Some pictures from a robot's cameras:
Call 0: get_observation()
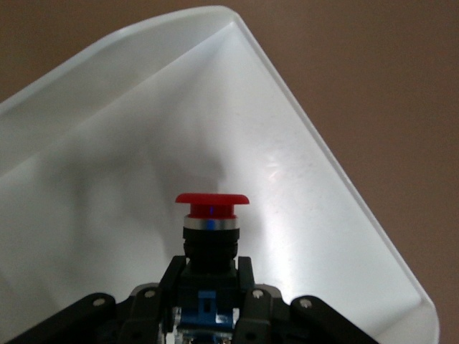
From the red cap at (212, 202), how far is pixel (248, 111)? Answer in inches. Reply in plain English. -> Measured point to point, the red cap at (212, 202) and pixel (248, 111) are 3.6 inches apart.
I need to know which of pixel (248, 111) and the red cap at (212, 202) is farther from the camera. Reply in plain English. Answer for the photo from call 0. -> Comparing pixel (248, 111) with the red cap at (212, 202), the object at greater depth is pixel (248, 111).
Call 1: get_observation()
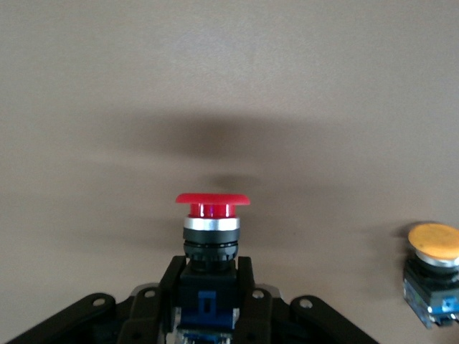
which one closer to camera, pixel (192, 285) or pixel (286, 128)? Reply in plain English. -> Out of pixel (192, 285) and pixel (286, 128), closest to the camera is pixel (192, 285).
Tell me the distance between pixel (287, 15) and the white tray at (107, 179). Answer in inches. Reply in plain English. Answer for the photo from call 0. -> From pixel (287, 15) to the white tray at (107, 179) it is 7.0 inches.
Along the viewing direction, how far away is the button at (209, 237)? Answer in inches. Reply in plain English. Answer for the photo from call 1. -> From the lens, the button at (209, 237) is about 5.3 inches away.
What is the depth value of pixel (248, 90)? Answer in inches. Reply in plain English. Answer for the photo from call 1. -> From where the picture was taken, pixel (248, 90) is about 8.0 inches away.
